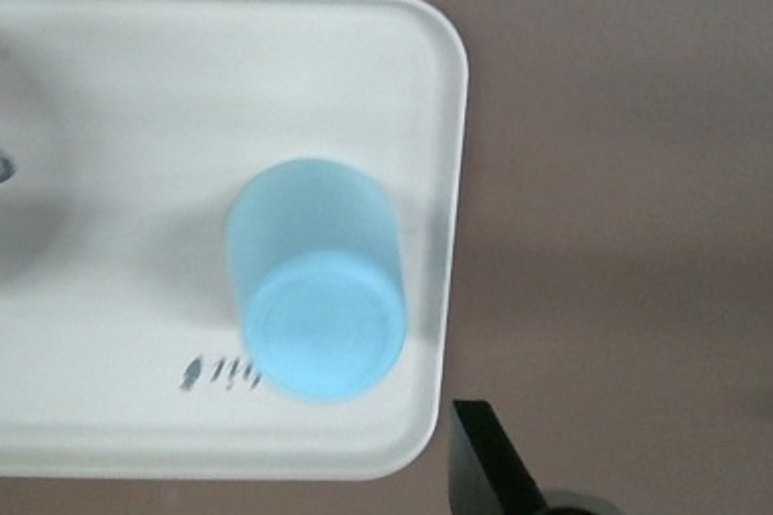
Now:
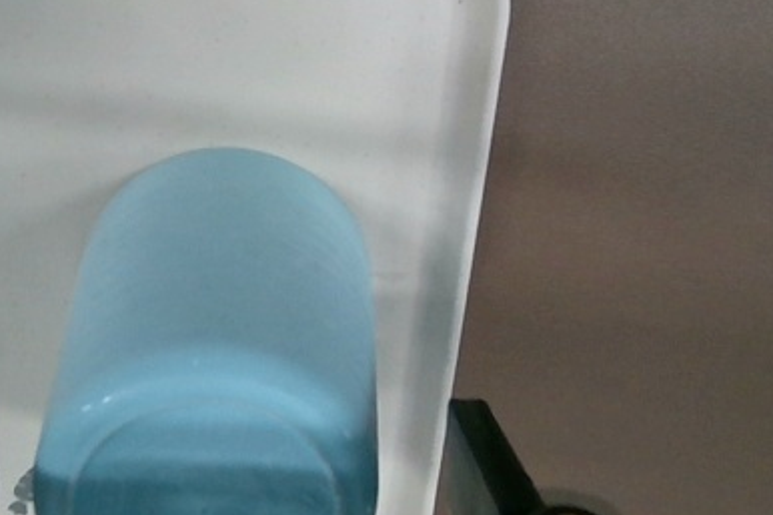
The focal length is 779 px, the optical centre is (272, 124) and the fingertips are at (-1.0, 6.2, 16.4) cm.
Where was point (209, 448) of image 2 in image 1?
[326, 295]
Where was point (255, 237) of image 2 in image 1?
[333, 205]
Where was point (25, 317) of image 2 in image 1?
[192, 263]
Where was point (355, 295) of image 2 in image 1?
[391, 229]
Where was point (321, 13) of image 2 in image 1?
[359, 79]
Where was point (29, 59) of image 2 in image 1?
[192, 113]
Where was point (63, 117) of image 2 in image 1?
[212, 145]
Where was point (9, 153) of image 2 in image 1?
[181, 167]
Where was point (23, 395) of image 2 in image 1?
[191, 312]
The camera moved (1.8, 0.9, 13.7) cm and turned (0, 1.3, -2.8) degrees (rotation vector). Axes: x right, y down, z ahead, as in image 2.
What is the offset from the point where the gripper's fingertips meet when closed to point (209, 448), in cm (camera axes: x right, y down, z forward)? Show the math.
In image 1: (326, 295)
Lens distortion: small
Without the rotation = (326, 295) rotated by (0, -1.3, 2.8) degrees = (300, 297)
Shift in y = 297 - 448 = -151 px
Pixels from centre = 297 - 124 = 173 px
Depth = (focal length * move down - pixels from centre * move ahead) / shift = (779 * 0.9 - 173 * 13.7) / (-151) = (701.1 - 2370.1) / (-151) = -1669 / (-151) = 11.1 cm
Right of the camera = (x - centre x) * depth / focal length = (209 - 272) * 11.1 / 779 = -0.9 cm
Down from the camera = (y - centre y) * depth / focal length = (448 - 124) * 11.1 / 779 = 4.6 cm
Offset = (right, down, depth) - fingertips = (-0.9, 4.6, 11.1) - (-1.0, 6.2, 16.4) = (0.1, -1.6, -5.3) cm
Between the fingers? no
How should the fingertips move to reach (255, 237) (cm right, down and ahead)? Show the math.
In image 1: (333, 205)
Lens distortion: small
Without the rotation = (333, 205) rotated by (0, -1.3, 2.8) degrees = (311, 207)
Shift in x = 311 - 255 = 56 px
Pixels from centre = 311 - 272 = 39 px
Depth = (focal length * move right - pixels from centre * move ahead) / shift = (779 * 1.8 - 39 * 13.7) / 56 = (1402.2 - 534.3) / 56 = 867.9 / 56 = 15.5 cm
Right of the camera = (x - centre x) * depth / focal length = (255 - 272) * 15.5 / 779 = -0.3 cm
Down from the camera = (y - centre y) * depth / focal length = (237 - 124) * 15.5 / 779 = 2.2 cm
Offset = (right, down, depth) - fingertips = (-0.3, 2.2, 15.5) - (-1.0, 6.2, 16.4) = (0.7, -4.0, -0.9) cm
Between the fingers? no
